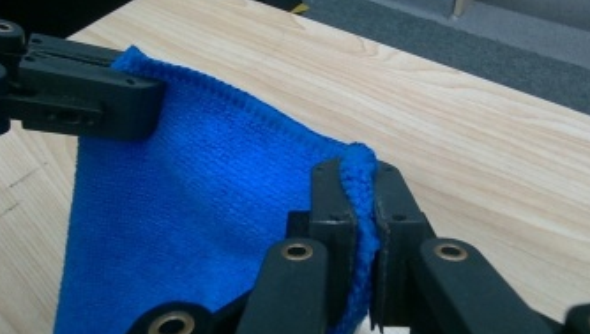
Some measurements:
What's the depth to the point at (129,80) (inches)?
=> approximately 5.0 inches
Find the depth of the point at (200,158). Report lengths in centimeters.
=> approximately 11.9 centimeters
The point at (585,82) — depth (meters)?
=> approximately 1.056 meters
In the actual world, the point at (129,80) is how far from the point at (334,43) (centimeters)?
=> approximately 26.7 centimeters
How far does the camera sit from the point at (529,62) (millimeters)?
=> approximately 1136 millimeters
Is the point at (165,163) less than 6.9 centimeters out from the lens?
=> no
